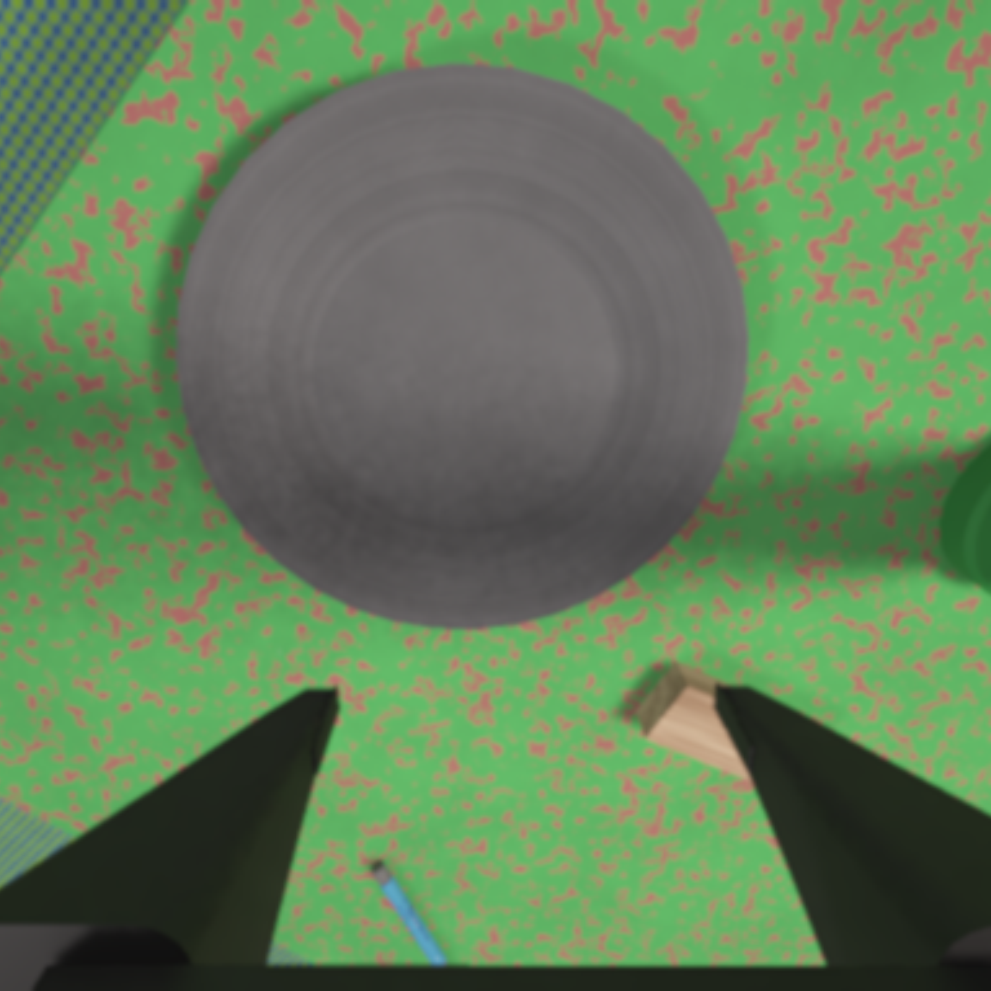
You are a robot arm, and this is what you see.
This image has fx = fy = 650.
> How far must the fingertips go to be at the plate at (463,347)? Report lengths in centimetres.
I'd put it at 19.1 centimeters.
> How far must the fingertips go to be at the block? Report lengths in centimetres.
I'd put it at 26.6 centimeters.
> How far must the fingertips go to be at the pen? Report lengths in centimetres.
I'd put it at 38.7 centimeters.
